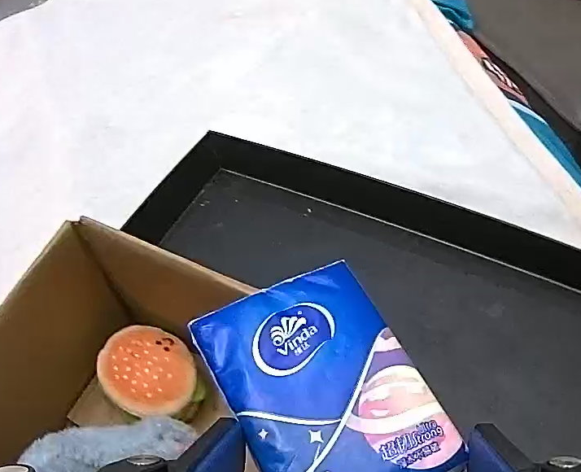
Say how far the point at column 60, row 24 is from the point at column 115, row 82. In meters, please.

Approx. 0.177 meters

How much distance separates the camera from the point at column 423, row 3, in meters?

Approx. 0.529 meters

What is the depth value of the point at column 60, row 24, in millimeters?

Approx. 634 millimeters

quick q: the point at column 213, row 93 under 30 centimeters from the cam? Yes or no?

No

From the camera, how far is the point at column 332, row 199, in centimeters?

Approx. 39.1 centimeters

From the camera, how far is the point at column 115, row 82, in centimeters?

Approx. 53.4 centimeters

